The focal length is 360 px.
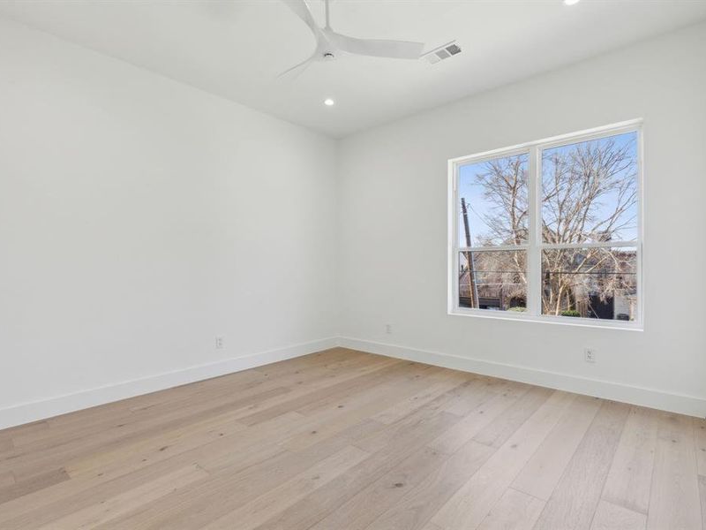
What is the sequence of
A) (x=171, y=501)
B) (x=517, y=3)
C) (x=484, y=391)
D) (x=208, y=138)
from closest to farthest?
(x=171, y=501) < (x=517, y=3) < (x=484, y=391) < (x=208, y=138)

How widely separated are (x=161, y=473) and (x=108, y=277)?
1.86m

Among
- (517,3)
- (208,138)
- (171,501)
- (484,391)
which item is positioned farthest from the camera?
(208,138)

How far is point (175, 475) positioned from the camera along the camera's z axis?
206 cm

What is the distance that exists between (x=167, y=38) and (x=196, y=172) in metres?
1.21

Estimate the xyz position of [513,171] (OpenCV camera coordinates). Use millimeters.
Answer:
(1684, -976, 3770)

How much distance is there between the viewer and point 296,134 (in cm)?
478

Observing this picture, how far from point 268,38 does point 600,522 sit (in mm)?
3689

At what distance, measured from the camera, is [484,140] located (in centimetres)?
382

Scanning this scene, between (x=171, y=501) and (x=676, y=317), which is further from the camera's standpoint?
(x=676, y=317)

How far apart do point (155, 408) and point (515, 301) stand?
11.4 ft

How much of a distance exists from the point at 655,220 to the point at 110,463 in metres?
4.18

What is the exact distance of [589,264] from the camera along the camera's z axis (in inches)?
128

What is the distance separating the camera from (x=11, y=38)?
278 cm

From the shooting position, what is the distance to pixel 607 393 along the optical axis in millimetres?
3008

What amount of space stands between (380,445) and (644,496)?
1.39m

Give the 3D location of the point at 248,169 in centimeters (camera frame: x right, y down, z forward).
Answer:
(-120, -111, 425)

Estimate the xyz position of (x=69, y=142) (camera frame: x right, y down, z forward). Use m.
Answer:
(-2.30, -0.99, 3.03)

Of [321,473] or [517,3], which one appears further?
[517,3]

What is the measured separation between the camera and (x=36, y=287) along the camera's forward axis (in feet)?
9.40

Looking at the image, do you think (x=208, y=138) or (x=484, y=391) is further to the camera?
(x=208, y=138)

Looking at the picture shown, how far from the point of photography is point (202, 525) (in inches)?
64.7

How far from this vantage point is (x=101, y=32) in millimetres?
2895
